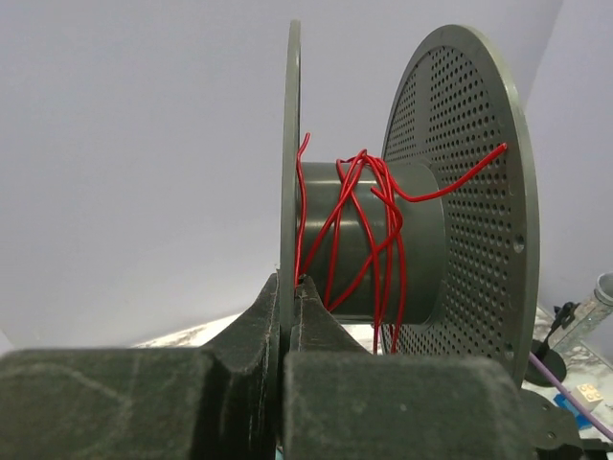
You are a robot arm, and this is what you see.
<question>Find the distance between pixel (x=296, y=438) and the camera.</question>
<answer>Approx. 3.0 cm.</answer>
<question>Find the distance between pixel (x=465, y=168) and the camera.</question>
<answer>Approx. 13.7 cm.</answer>
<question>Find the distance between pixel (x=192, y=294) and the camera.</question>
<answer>Approx. 84.2 cm.</answer>
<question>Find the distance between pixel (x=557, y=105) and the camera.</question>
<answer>Approx. 84.2 cm.</answer>
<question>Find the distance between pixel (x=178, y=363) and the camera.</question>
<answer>Approx. 3.4 cm.</answer>
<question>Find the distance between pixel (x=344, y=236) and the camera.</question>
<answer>Approx. 15.2 cm.</answer>
